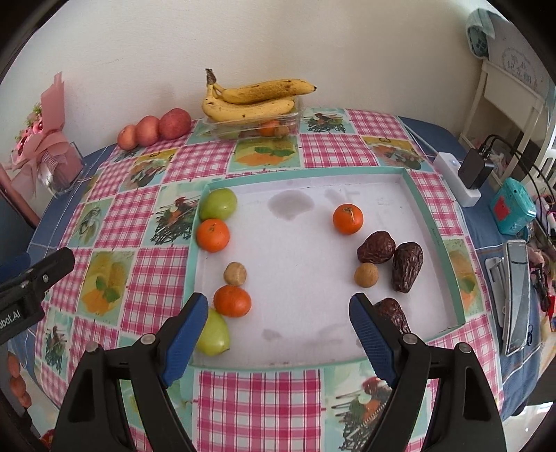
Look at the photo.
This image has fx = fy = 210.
[request] From where this photo was taken, how far away is the spot at pixel (x=229, y=254) in centimetres?
[reply] 24.6 cm
[request] Please compare the spot at pixel (x=211, y=202) and the spot at pixel (x=219, y=330) and say which is nearer to the camera.
[reply] the spot at pixel (x=219, y=330)
[request] Depth reading at the spot at pixel (x=254, y=226) in centimetres?
[reply] 26.3 cm
